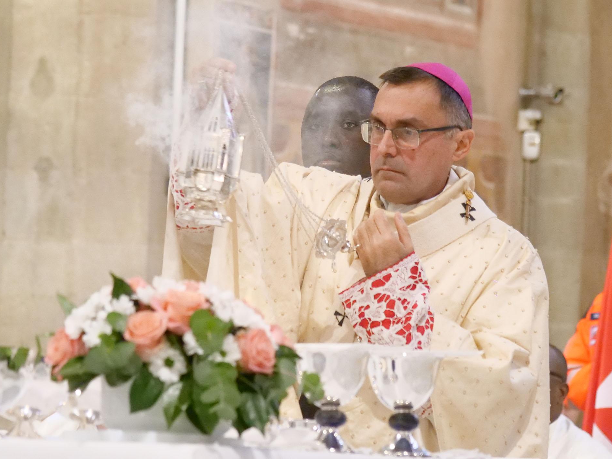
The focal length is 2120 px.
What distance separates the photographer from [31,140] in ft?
42.8

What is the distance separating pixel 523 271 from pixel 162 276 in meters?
1.32

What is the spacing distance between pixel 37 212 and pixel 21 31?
1.15 metres

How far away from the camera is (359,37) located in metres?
14.2

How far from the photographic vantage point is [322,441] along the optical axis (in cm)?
444

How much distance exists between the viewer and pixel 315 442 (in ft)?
14.3

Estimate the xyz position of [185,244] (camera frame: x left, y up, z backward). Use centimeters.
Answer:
(38, -5, -661)

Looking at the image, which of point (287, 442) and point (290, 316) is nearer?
point (287, 442)

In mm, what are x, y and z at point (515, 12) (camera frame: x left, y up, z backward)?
(-1580, 1634, -15993)

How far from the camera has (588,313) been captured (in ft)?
43.0

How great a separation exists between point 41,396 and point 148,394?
1305 millimetres

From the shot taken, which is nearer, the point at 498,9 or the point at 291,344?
the point at 291,344

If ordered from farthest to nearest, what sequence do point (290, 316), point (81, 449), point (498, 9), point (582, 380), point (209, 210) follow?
point (498, 9) > point (582, 380) > point (290, 316) > point (209, 210) > point (81, 449)

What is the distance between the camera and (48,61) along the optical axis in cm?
1308

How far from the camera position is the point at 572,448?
33.4 ft

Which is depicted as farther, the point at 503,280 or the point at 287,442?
the point at 503,280

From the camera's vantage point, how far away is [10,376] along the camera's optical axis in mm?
4472

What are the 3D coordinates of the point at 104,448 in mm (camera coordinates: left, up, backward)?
(356, -386, -3750)

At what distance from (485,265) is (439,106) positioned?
56 cm

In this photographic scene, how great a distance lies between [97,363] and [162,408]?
0.21 meters

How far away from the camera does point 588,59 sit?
16.3 meters

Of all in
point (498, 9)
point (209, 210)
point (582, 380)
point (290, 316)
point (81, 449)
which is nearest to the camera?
point (81, 449)

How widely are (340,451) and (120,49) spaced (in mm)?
8861
